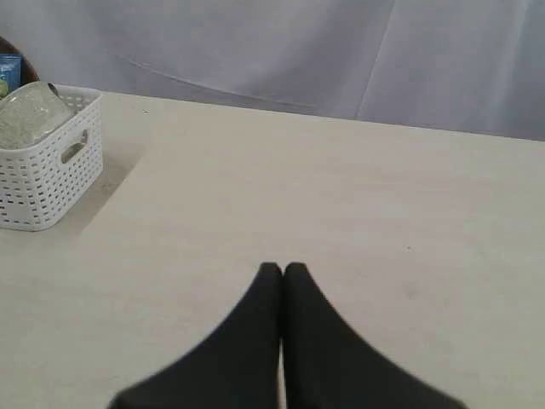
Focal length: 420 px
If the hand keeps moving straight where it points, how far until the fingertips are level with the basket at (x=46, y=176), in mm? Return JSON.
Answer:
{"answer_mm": 263}
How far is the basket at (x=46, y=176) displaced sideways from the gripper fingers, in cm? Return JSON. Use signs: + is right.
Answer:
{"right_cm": -20.2}
